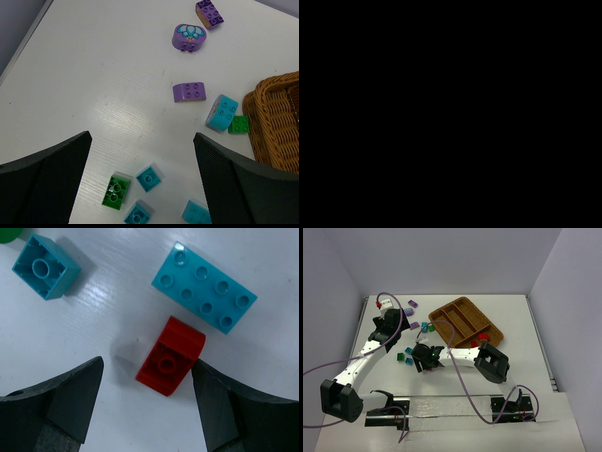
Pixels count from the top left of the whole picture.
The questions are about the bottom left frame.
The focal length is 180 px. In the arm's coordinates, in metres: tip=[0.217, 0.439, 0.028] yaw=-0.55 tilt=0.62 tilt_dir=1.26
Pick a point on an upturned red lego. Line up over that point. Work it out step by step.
Upturned red lego: pixel (171, 356)
Going straight down, the gripper lands at: (146, 361)
Offset right in the image: about 0.021 m
Offset up in the image: about 0.008 m
Image right, in the arm's axes = (cos(yaw), sin(yaw)) = (cos(-0.55), sin(-0.55)) = (0.853, -0.523)
Image up, in the arm's axes = (-sin(yaw), cos(yaw)) = (0.523, 0.853)
Move = offset right * image right + offset up * image up = 0.021 * (0.853, -0.523) + 0.008 * (0.523, 0.853) = (0.022, -0.004) m
Target = tip + move = (0.217, 0.439) + (0.022, -0.004) = (0.239, 0.435) m
Distance to move = sqrt(0.022^2 + (-0.004)^2) = 0.022 m
Lined up before moving (within 0.02 m)? 0.022 >= 0.02, so no
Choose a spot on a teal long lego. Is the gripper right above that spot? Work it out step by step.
Teal long lego: pixel (204, 287)
Going straight down, the gripper lands at: (146, 361)
Offset right in the image: about 0.040 m
Offset up in the image: about 0.059 m
Image right, in the arm's axes = (cos(yaw), sin(yaw)) = (cos(-0.55), sin(-0.55)) = (0.853, -0.523)
Image up, in the arm's axes = (-sin(yaw), cos(yaw)) = (0.523, 0.853)
Move = offset right * image right + offset up * image up = 0.040 * (0.853, -0.523) + 0.059 * (0.523, 0.853) = (0.065, 0.029) m
Target = tip + move = (0.217, 0.439) + (0.065, 0.029) = (0.282, 0.468) m
Distance to move = sqrt(0.065^2 + 0.029^2) = 0.071 m
Lined up (within 0.02 m)? 0.071 >= 0.02, so no
